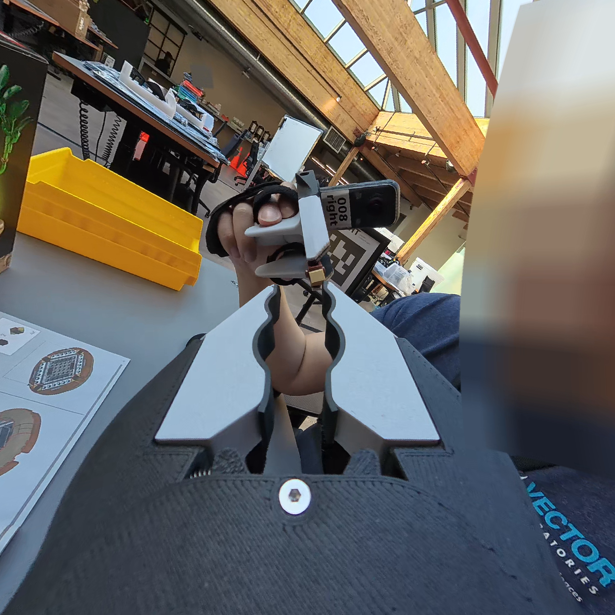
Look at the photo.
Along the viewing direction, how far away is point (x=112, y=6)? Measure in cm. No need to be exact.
468 centimetres.
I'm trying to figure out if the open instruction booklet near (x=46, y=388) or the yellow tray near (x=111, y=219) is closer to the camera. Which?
The open instruction booklet.
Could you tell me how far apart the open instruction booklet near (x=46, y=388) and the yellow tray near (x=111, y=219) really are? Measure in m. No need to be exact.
0.29 metres.
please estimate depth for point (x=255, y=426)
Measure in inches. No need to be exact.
3 inches.
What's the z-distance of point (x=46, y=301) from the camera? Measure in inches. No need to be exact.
14 inches.
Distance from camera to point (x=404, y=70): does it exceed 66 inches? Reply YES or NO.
YES.
